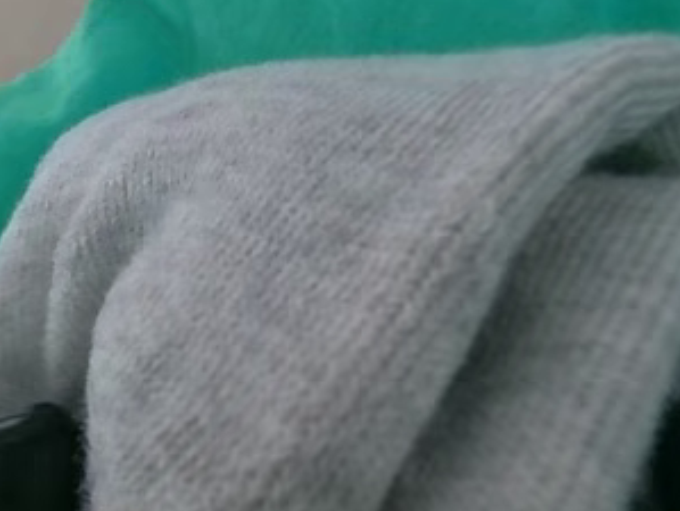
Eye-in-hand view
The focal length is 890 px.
Query: Checking: how far is pixel x=506, y=453 from my camera right now?
Result: Pixel x=506, y=453 sits about 6.3 cm away.
Query: Between pixel x=221, y=403 and pixel x=176, y=19, which is at greater depth?
Result: Pixel x=176, y=19, I'd say.
Query: what is distance of the grey socks at x=358, y=457 to the camera
Result: Estimated at 6.0 cm.
